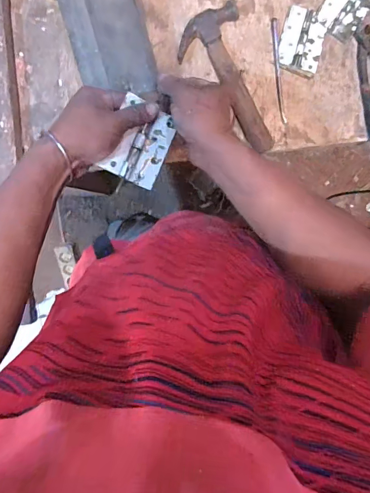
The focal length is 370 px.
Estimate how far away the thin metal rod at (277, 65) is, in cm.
61.7
